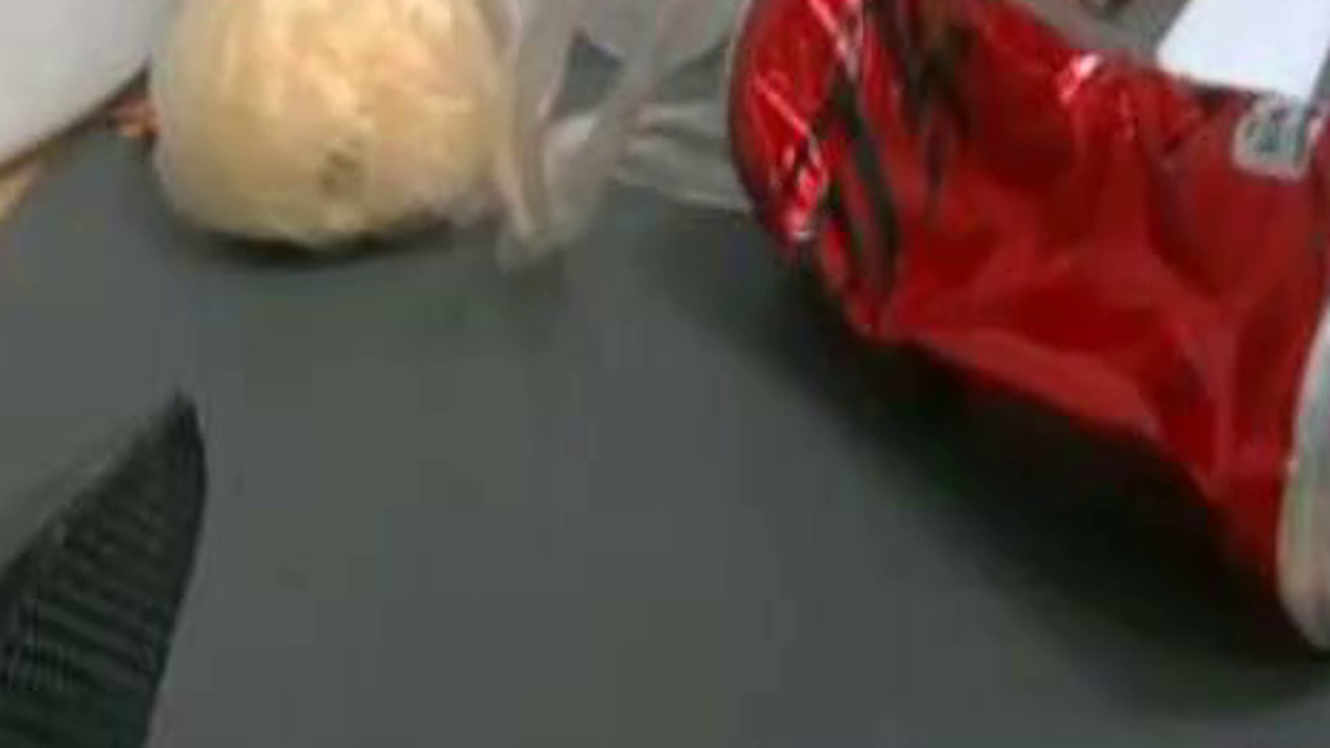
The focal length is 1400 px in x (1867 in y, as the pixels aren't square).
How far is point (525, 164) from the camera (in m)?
0.301
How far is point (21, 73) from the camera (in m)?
0.355
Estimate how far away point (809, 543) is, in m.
0.238
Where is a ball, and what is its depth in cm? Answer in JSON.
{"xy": [325, 64], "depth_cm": 30.0}
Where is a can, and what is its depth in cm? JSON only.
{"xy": [1090, 239], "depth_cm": 23.0}
